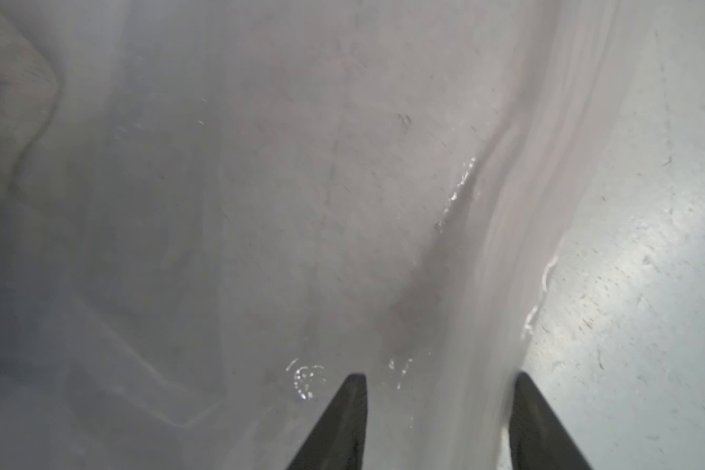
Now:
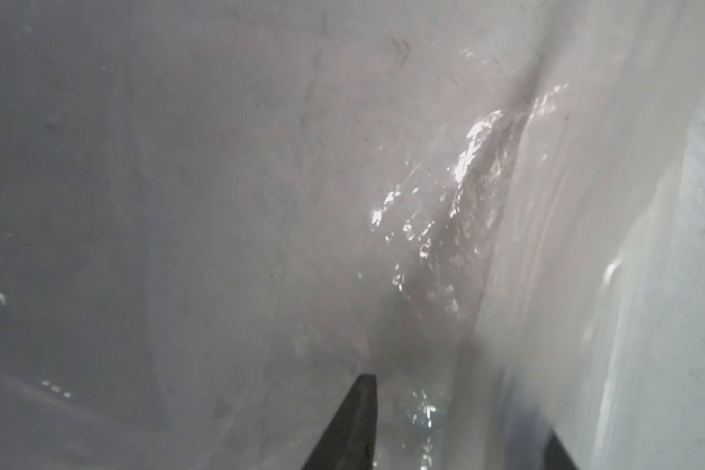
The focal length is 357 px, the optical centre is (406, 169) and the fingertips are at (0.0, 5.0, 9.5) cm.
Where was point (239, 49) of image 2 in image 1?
[286, 119]
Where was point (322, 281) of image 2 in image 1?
[344, 291]
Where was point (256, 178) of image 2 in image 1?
[299, 214]
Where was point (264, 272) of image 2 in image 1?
[303, 283]
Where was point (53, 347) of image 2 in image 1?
[151, 332]
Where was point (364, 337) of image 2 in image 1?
[375, 336]
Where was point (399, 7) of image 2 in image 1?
[402, 90]
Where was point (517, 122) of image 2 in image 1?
[487, 171]
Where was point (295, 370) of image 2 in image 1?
[321, 355]
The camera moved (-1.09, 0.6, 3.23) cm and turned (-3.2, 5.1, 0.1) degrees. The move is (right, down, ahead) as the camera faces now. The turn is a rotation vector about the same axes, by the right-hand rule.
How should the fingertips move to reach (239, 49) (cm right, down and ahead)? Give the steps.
Match in image 1: (286, 119)
Lens distortion: small
With the camera's turn undone = (286, 119) rotated by (3.2, -5.1, -0.1) degrees = (248, 97)
Parallax in y = 97 − 49 = 48 px
Pixels from centre = 97 − 169 = -72 px
Depth = (focal length × move down − pixels from centre × move ahead) / parallax = (357 × 0.6 − (-72) × 3.23) / 48 = (214.2 − (-232.56)) / 48 = 446.76 / 48 = 9.3 cm
Right of the camera ≈ -4.4 cm
Down from the camera ≈ -2.9 cm
Offset = (right, down, depth) − fingertips = (-4.4, -2.9, 9.3) − (0.0, 5.0, 9.5) = (-4.4, -7.9, -0.2) cm
Is that point where the fingertips would close? no
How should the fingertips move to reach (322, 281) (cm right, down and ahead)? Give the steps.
Match in image 1: (344, 291)
Lens distortion: small, but non-square pixels can throw off triangulation
Depth ≈ 9.8 cm
Right of the camera ≈ -2.3 cm
Down from the camera ≈ 2.9 cm
Offset = (right, down, depth) − fingertips = (-2.3, 2.9, 9.8) − (0.0, 5.0, 9.5) = (-2.3, -2.1, 0.3) cm
Is that point where the fingertips would close? no
